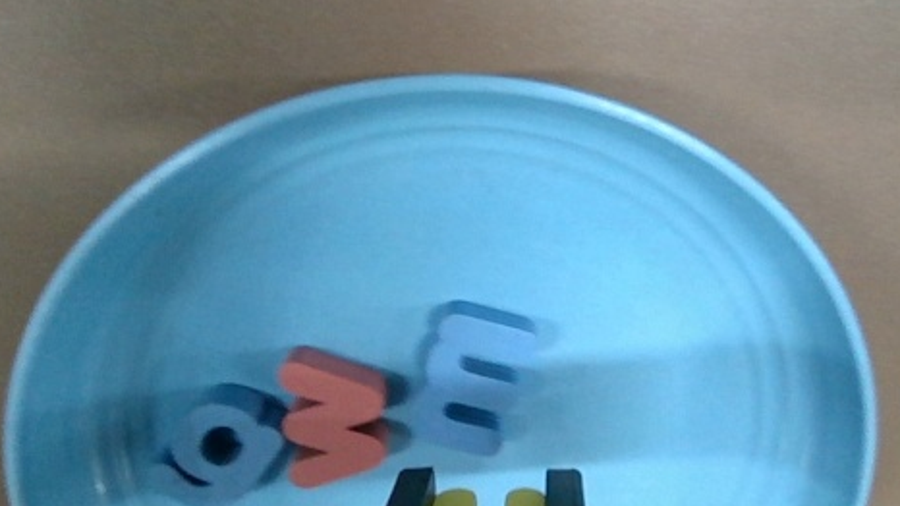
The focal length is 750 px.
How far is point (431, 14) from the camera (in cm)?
16.0
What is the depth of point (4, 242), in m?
0.170
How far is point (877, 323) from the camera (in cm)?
19.3
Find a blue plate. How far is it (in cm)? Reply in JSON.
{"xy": [703, 385], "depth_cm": 19.0}
